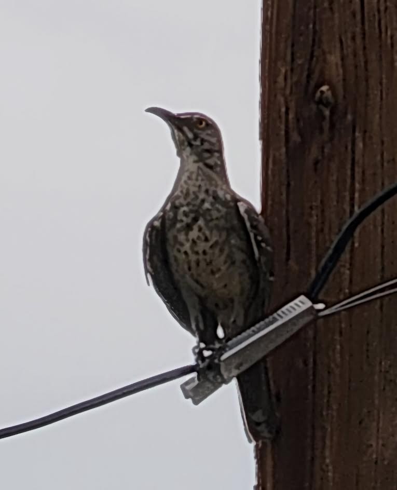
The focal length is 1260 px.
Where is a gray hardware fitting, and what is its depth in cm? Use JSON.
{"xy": [249, 349], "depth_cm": 91.4}
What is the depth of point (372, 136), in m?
0.993
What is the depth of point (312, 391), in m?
1.003
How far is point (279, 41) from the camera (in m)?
1.009
